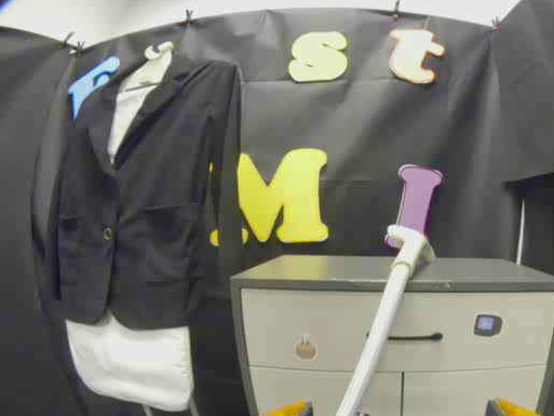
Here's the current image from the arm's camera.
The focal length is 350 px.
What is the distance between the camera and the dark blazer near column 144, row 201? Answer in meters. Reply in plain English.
The depth of the dark blazer near column 144, row 201 is 0.644 meters.
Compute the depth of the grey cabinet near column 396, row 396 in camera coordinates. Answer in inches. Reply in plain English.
The grey cabinet near column 396, row 396 has a depth from the camera of 16.9 inches.
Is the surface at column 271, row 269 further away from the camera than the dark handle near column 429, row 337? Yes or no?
yes
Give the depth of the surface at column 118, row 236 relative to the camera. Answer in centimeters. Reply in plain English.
In this image, the depth of the surface at column 118, row 236 is roughly 64.3 centimeters.
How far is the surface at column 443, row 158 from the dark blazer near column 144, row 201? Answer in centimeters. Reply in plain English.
The Euclidean distance from the surface at column 443, row 158 to the dark blazer near column 144, row 201 measures 82.7 centimeters.
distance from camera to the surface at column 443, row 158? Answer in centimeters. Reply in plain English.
From the viewpoint of this photo, the surface at column 443, row 158 is 95.8 centimeters away.
